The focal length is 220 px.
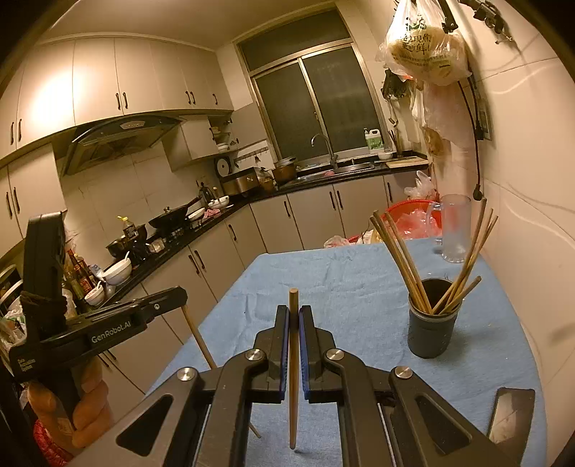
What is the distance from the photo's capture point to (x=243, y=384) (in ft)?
0.227

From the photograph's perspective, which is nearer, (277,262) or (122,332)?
(122,332)

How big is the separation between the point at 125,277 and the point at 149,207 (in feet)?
2.753

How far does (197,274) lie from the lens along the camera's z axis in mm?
1248

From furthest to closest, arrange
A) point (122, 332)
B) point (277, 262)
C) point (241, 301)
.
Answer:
point (277, 262) → point (241, 301) → point (122, 332)

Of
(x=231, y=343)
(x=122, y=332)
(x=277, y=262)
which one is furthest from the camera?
(x=277, y=262)

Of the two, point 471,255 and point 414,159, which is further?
point 414,159

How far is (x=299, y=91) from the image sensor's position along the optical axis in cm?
172.7

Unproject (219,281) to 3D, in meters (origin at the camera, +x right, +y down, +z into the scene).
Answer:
(-0.478, 0.186, 1.426)

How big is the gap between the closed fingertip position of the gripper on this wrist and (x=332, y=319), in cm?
30.8

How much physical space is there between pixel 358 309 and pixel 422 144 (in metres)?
1.378

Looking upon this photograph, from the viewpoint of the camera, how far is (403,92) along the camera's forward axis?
1.094 meters

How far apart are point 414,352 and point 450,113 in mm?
676

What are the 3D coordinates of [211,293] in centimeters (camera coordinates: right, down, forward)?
(-50.7, 25.7, 134.7)

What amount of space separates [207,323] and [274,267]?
266 mm

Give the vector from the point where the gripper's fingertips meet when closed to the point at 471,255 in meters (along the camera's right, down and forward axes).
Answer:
(0.227, -0.035, 0.081)

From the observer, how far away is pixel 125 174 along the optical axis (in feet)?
4.096

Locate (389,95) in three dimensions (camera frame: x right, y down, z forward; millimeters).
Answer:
(825, -1333, 1364)

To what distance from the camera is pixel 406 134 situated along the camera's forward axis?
1.506 m

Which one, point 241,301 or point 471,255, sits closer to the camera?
point 471,255

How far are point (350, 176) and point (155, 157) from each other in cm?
159.0

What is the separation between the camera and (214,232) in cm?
140.9

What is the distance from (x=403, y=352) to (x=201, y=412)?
0.326 m

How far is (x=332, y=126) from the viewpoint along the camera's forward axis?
1.836m

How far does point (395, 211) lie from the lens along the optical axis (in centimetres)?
90.1

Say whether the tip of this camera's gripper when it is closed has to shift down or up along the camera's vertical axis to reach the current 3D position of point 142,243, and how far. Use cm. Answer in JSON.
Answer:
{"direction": "up", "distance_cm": 9.4}

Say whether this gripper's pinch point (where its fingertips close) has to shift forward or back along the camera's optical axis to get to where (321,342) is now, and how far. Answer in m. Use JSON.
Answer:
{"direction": "back", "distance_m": 0.033}
